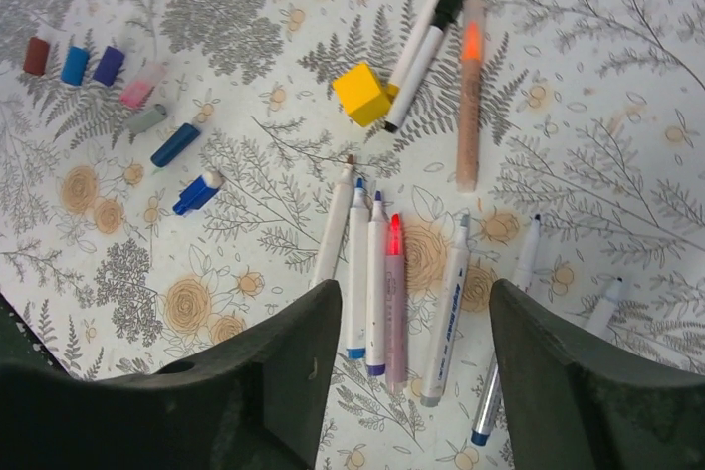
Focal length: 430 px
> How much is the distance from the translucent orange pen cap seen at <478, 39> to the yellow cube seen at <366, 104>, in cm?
7.9 cm.
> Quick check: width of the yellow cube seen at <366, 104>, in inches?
1.1 in.
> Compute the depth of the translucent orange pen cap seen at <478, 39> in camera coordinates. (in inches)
10.3 in.
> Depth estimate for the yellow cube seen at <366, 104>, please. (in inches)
10.3 in.
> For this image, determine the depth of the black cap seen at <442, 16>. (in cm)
26.8 cm.
